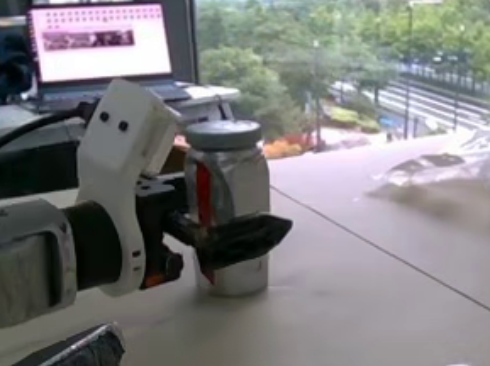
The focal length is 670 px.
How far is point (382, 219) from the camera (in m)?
0.592
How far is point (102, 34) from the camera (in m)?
1.606
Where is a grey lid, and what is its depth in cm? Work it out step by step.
Location: (224, 134)
Edges: (187, 138), (261, 133)
Span in the image = sqrt((261 - 187)^2 + (138 - 133)^2) = 74 px
Actual span: about 5.0 cm
Distance = focal length * actual span / span in the image = 670 * 5.0 / 74 = 45.3 cm
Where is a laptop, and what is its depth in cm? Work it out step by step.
Location: (85, 44)
Edges: (33, 59), (169, 50)
Span in the image = sqrt((169 - 33)^2 + (59 - 50)^2) = 136 px
Actual span: about 32.4 cm
Distance = focal length * actual span / span in the image = 670 * 32.4 / 136 = 159.6 cm
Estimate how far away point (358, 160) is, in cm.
78.7
